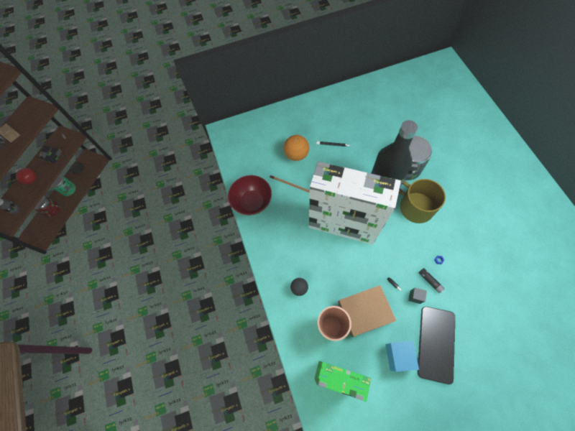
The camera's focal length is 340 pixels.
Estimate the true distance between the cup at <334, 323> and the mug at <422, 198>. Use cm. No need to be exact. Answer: 40 cm.
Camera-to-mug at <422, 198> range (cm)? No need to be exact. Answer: 89 cm.
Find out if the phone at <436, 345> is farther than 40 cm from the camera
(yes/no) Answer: Yes.
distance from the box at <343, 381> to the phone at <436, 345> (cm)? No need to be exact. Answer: 29 cm.
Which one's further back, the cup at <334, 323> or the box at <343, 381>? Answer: The cup.
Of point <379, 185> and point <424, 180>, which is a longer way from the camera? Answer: Point <424, 180>.
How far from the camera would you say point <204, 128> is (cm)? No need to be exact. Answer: 106 cm.
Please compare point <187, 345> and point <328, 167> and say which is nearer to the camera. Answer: Point <328, 167>.
